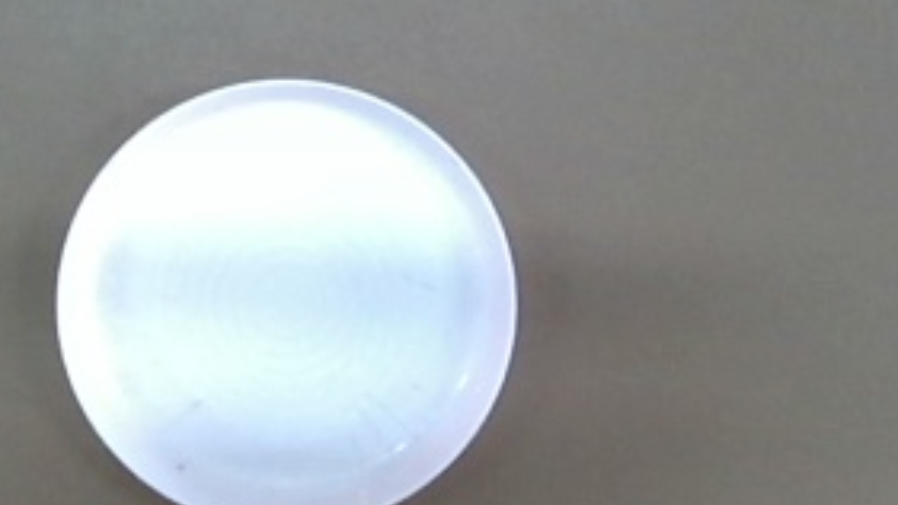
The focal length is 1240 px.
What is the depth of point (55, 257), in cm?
50.9
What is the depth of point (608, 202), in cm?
51.0
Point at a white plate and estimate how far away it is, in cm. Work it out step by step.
Location: (286, 286)
Endpoints: (59, 305), (516, 305)
Size in the image = 516 - 59 = 457 px
Physical size ≈ 18.5 cm
Depth = focal length * physical size / size in the image = 1240 * 18.5 / 457 = 50.2 cm
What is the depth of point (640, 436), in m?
0.528
